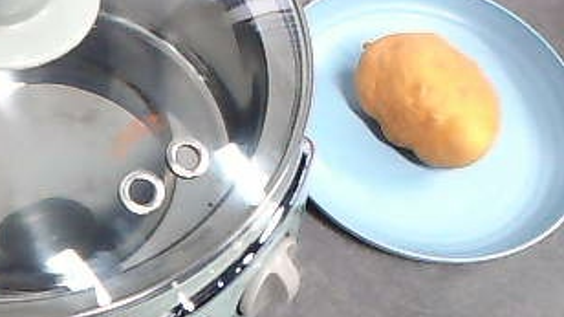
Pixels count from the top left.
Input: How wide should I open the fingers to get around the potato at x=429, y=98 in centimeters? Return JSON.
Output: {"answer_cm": 6.4}
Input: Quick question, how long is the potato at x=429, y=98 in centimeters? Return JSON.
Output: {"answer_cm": 9.1}
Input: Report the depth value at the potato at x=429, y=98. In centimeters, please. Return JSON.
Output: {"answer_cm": 45.9}
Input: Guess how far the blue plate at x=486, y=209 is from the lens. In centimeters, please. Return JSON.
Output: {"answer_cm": 48.9}
